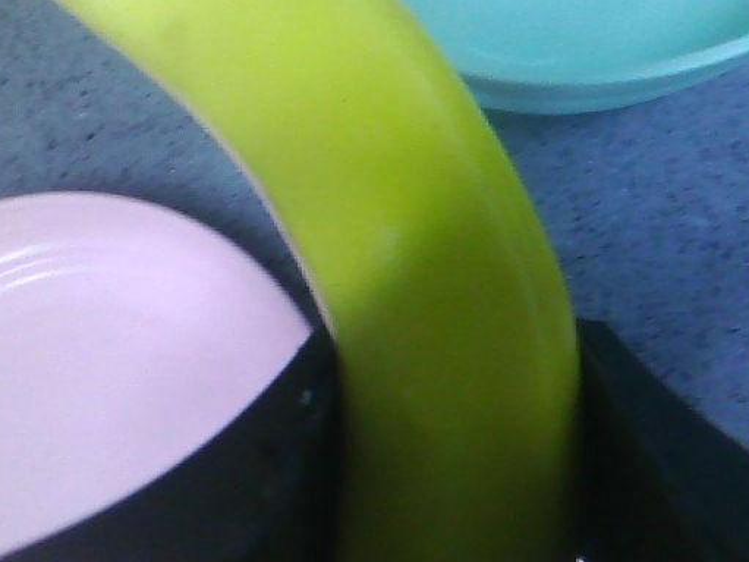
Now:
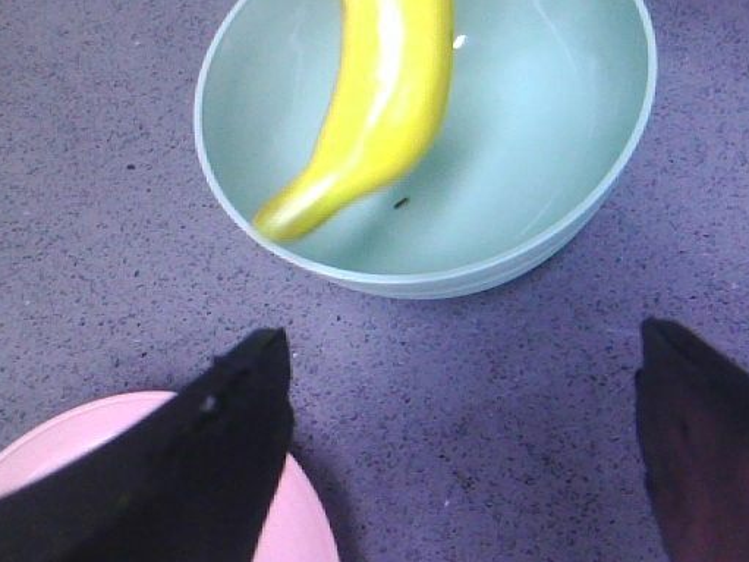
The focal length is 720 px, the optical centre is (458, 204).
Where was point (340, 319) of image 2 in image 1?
hidden
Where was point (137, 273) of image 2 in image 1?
hidden
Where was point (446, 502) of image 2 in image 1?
hidden
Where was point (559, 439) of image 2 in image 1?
[665, 328]
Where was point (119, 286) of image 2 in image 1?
[65, 45]
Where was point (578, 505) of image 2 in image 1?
hidden
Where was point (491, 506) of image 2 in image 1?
hidden
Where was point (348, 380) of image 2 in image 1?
hidden
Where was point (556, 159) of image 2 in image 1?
out of view
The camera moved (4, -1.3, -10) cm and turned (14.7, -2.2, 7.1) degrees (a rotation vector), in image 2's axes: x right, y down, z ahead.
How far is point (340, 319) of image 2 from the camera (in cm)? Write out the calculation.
In image 1: hidden, so can't triangulate
Depth ≈ 35.2 cm
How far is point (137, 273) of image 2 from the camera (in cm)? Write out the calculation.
In image 1: hidden, so can't triangulate
Depth ≈ 37.7 cm
